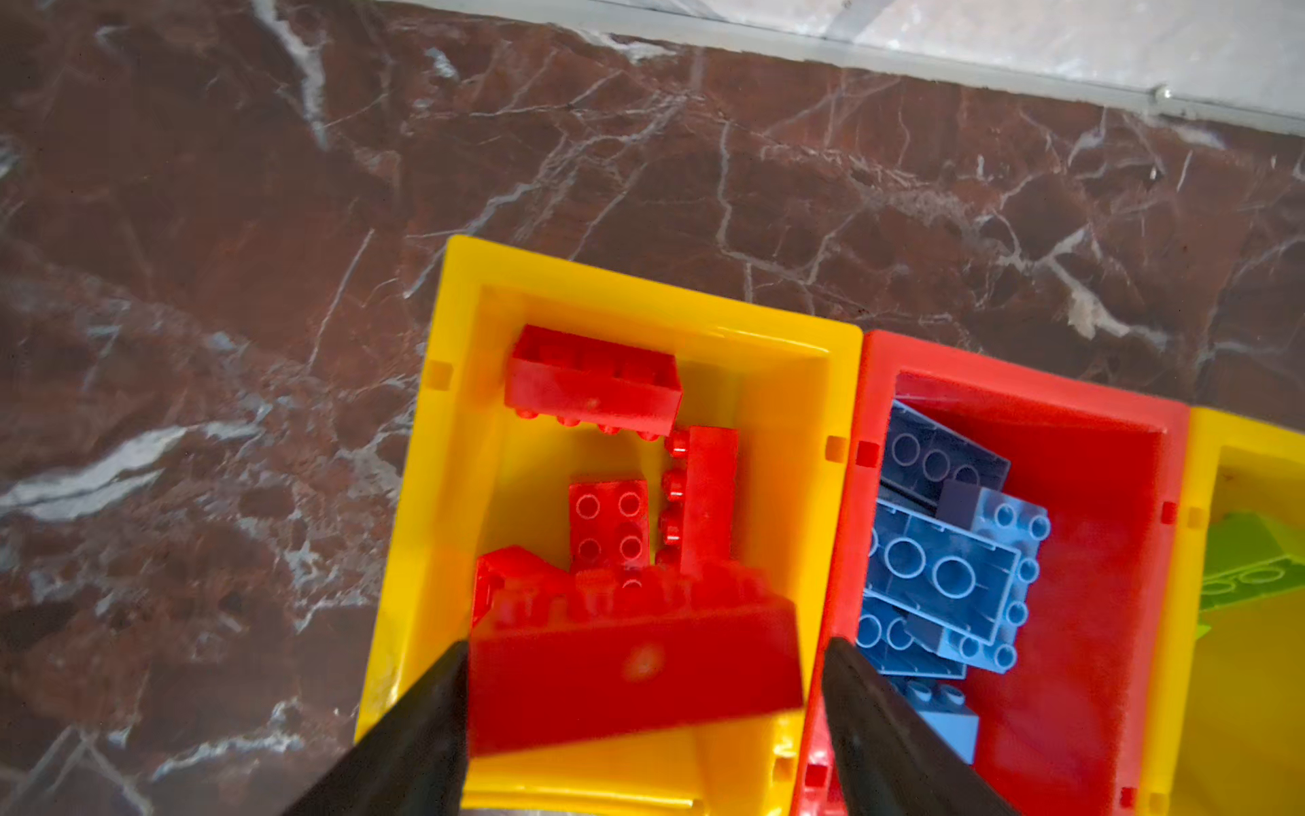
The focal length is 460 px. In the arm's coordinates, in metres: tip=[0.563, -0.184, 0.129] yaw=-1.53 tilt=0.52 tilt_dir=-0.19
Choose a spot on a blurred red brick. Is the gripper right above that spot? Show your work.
Blurred red brick: at (636, 664)
Where the gripper would land: (646, 671)
Offset right in the image ≈ -0.003 m
Offset up in the image ≈ 0.005 m
Image right, in the arm's axes = (cos(yaw), sin(yaw)) = (cos(-1.53), sin(-1.53)) = (0.041, -0.999)
Image up, in the arm's axes = (-sin(yaw), cos(yaw)) = (0.999, 0.041)
Move = offset right × image right + offset up × image up = -0.003 × (0.041, -0.999) + 0.005 × (0.999, 0.041) = (0.005, 0.003) m
Goal = tip + move = (0.563, -0.184) + (0.005, 0.003) = (0.568, -0.181) m
Length of the move = √(0.005² + 0.003²) = 0.006 m
Lined up (within 0.02 m)? 0.006 < 0.02, so yes
